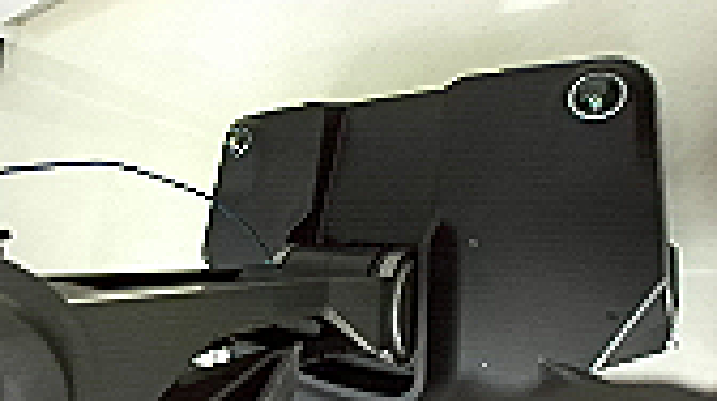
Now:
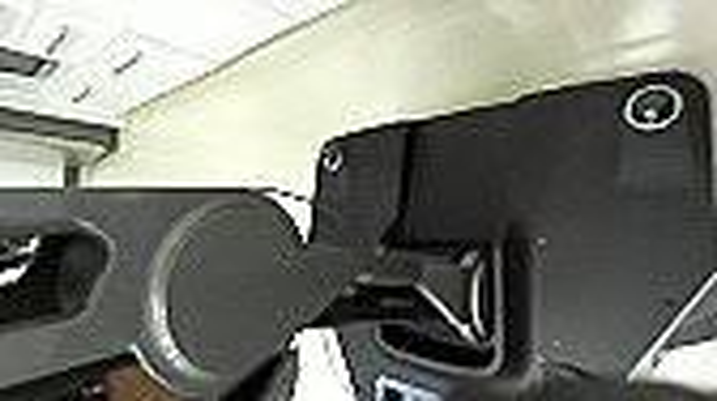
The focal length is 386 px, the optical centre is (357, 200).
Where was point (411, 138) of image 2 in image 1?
[333, 121]
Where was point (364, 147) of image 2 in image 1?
[278, 129]
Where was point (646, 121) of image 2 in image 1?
[590, 111]
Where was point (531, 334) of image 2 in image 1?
[457, 354]
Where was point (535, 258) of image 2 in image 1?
[465, 262]
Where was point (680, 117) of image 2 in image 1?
[624, 108]
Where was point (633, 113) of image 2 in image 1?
[577, 101]
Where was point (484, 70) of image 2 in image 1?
[416, 63]
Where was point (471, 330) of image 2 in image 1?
[388, 351]
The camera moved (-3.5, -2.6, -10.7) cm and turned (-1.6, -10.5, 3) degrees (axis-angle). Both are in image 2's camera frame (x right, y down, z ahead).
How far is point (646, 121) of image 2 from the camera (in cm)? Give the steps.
Match in image 1: (590, 111)
Lens distortion: small
With the camera's turn undone = (590, 111) rotated by (1.6, 10.5, -3) degrees = (696, 70)
Shift in y = 70 - 121 = -51 px
Pixels from centre = 70 - 200 = -130 px
Depth = (focal length × move down - pixels from centre × move ahead) / shift = (386 × (-2.6) - (-130) × (-10.7)) / (-51) = (-1003.6 - 1391) / (-51) = -2394.6 / (-51) = 47.0 cm
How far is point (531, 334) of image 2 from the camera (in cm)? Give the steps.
Match in image 1: (457, 354)
Lens distortion: small
With the camera's turn undone = (457, 354) rotated by (1.6, 10.5, -3) degrees = (544, 344)
Shift in x = 544 - 531 = 13 px
Pixels from centre = 544 - 357 = 187 px
Depth = (focal length × move right - pixels from centre × move ahead) / shift = (386 × (-3.5) - 187 × (-10.7)) / 13 = (-1351 - (-2000.9)) / 13 = 649.9 / 13 = 50.0 cm
